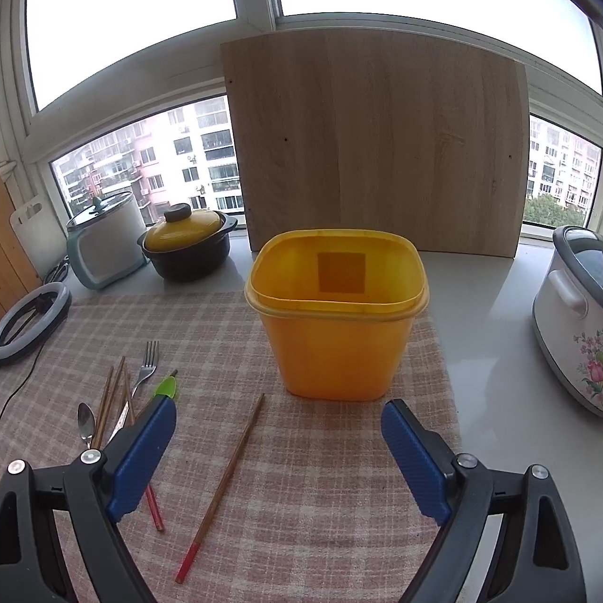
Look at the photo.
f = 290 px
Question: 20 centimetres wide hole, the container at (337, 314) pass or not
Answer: Yes

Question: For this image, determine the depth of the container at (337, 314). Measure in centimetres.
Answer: Approx. 19 centimetres

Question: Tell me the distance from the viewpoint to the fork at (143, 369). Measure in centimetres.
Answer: Approx. 36 centimetres

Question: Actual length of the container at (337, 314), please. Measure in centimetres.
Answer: Approx. 17 centimetres

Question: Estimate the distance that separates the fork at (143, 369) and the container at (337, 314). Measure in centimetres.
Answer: Approx. 29 centimetres

